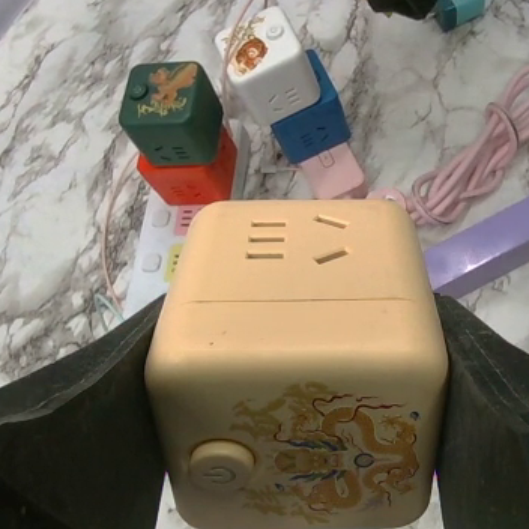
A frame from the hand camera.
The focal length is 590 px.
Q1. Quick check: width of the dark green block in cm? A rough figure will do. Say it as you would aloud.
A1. Seven centimetres.

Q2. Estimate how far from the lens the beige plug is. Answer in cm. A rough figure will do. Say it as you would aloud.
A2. Ten centimetres.

